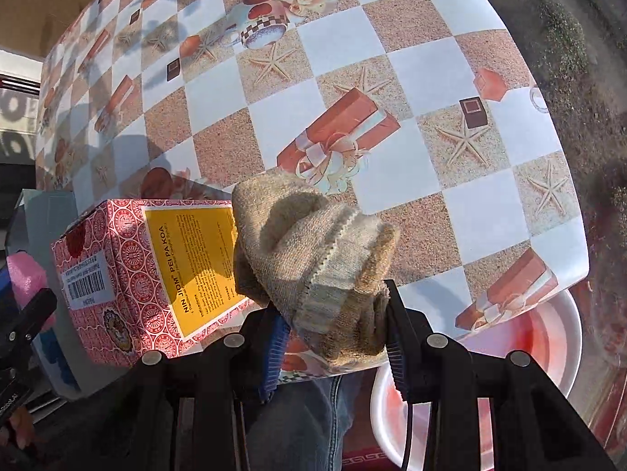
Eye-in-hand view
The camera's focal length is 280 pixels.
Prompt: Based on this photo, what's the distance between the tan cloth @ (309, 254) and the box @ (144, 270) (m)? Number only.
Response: 0.080

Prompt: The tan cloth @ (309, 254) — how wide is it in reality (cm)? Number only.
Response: 6.0

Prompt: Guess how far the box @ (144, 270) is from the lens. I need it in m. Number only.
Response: 0.104

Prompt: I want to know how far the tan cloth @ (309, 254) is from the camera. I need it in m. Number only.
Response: 0.092

